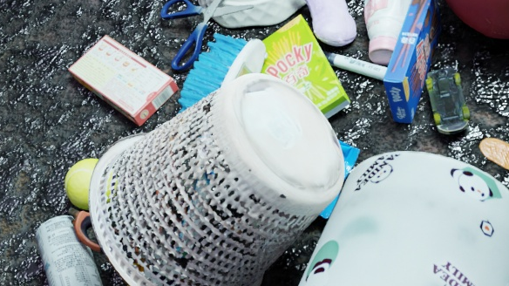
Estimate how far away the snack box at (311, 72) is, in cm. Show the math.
Opposite edges: (278, 29), (328, 118)
Actual size ≈ 13.2 cm
Apparent size = √((328 − 278)² + (118 − 29)²) = 102 px
Focal length ≈ 800 px
Depth = focal length × actual size ÷ apparent size = 800 × 13.2 ÷ 102 = 103.5 cm
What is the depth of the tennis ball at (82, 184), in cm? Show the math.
Opposite edges: (89, 157), (79, 209)
Actual size ≈ 6.6 cm
Apparent size = √((89 − 79)² + (209 − 157)²) = 53 px
Depth = focal length × actual size ÷ apparent size = 800 × 6.6 ÷ 53 = 99.6 cm
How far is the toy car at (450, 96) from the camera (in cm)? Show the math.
Opposite edges: (440, 68), (456, 133)
Actual size ≈ 8.0 cm
Apparent size = √((456 − 440)² + (133 − 68)²) = 67 px
Depth = focal length × actual size ÷ apparent size = 800 × 8.0 ÷ 67 = 95.5 cm
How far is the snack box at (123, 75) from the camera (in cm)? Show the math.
Opposite edges: (85, 51), (161, 106)
Actual size ≈ 13.1 cm
Apparent size = √((161 − 85)² + (106 − 51)²) = 94 px
Depth = focal length × actual size ÷ apparent size = 800 × 13.1 ÷ 94 = 111.5 cm
